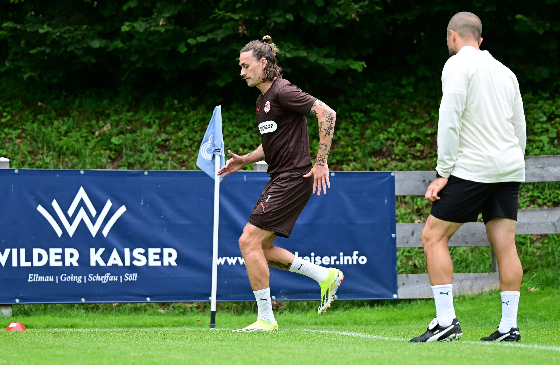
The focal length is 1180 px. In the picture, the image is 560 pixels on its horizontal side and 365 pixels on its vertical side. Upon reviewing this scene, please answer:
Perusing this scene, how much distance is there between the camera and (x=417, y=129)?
2048 cm

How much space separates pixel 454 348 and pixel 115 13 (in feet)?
50.5

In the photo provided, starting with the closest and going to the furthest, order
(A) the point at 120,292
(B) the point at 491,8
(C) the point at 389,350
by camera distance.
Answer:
(C) the point at 389,350
(A) the point at 120,292
(B) the point at 491,8

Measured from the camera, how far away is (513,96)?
25.9 ft

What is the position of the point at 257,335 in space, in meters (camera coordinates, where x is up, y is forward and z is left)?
(-1.07, 8.26, 0.16)

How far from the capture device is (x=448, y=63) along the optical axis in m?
7.69

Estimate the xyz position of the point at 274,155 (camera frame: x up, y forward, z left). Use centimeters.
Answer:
(21, 936, 4)

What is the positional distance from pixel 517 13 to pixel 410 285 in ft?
29.1

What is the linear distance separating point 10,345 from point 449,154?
2993 mm

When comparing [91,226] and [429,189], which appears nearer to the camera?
[429,189]

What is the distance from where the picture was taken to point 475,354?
623cm

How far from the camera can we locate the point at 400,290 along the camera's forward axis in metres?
13.5

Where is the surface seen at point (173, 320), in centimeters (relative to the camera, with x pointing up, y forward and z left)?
(-143, 1224, 110)

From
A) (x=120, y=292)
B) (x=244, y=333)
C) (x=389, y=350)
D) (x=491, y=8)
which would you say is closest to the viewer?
(x=389, y=350)

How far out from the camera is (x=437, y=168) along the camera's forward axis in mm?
7633

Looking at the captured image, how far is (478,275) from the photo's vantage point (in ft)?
45.5

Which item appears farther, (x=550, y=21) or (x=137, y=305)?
(x=550, y=21)

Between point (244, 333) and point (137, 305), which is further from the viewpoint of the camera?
point (137, 305)

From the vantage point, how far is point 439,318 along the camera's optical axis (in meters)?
7.53

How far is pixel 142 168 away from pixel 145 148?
0.60m

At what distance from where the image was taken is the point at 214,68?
66.4 feet

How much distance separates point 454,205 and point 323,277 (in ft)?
7.96

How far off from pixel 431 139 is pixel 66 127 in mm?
6155
